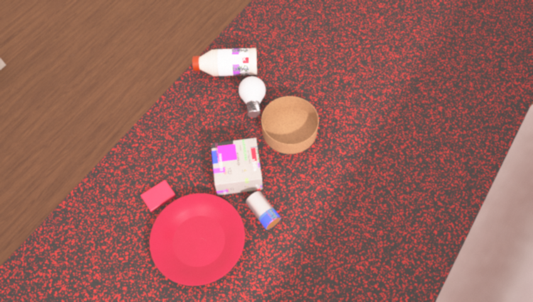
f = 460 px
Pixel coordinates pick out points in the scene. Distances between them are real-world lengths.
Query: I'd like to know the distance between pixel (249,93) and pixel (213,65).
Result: 10 centimetres
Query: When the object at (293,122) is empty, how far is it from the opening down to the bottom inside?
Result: 3 centimetres
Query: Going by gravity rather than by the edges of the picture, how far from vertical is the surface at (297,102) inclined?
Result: 0 degrees
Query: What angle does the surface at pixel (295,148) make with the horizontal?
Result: 90 degrees
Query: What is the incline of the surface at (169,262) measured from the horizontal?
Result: 31 degrees
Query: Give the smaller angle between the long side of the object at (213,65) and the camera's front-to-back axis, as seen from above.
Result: 90 degrees
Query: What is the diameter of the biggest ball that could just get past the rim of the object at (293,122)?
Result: 11 centimetres
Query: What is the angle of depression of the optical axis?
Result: 62 degrees
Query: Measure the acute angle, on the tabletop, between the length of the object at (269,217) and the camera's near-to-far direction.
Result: 34 degrees
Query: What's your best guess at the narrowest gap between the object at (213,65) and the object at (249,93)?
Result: 2 centimetres
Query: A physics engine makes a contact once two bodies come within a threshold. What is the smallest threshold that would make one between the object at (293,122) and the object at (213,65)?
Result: 8 centimetres
